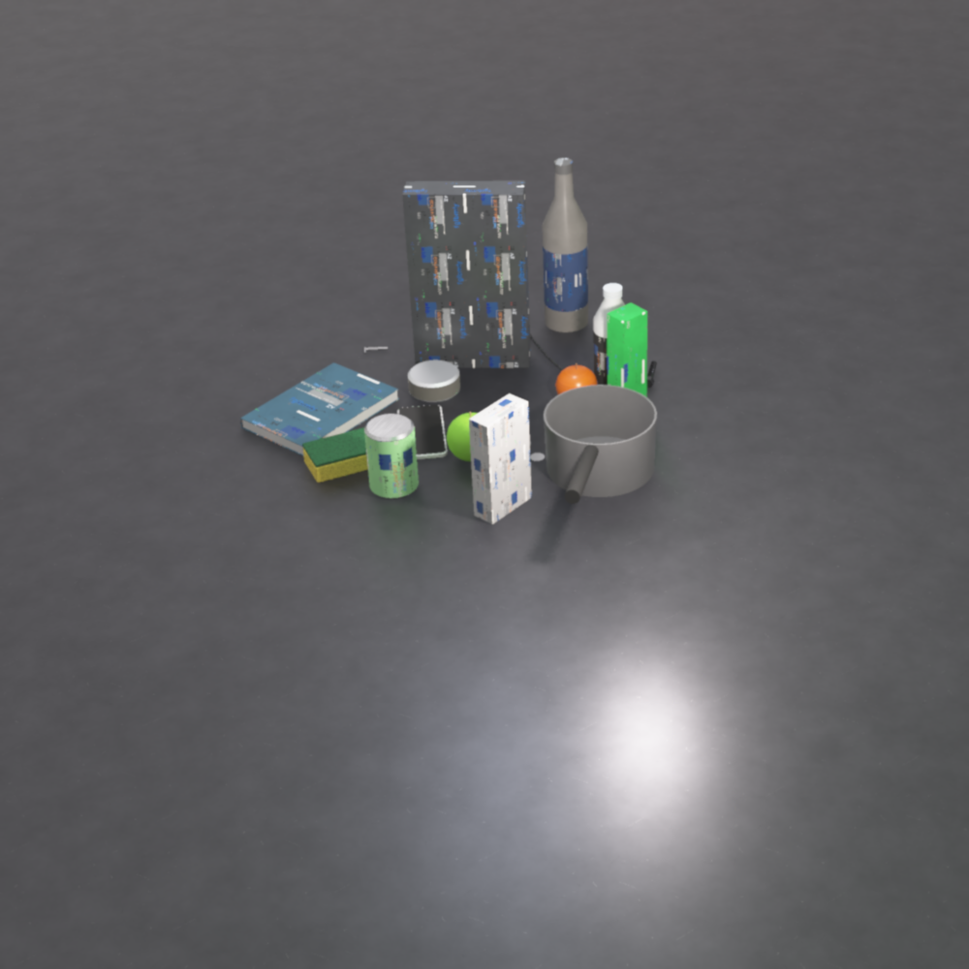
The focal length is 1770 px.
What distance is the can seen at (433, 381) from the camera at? The depth is 287 centimetres.
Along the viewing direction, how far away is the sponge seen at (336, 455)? Around 270 centimetres.
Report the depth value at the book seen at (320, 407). Roughly 285 centimetres.
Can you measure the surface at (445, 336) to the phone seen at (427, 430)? It's about 22 centimetres.
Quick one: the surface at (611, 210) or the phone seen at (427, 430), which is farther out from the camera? The surface at (611, 210).
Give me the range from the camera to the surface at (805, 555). The surface at (805, 555) sits about 250 centimetres away.
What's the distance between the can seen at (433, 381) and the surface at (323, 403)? Somewhere around 18 centimetres.
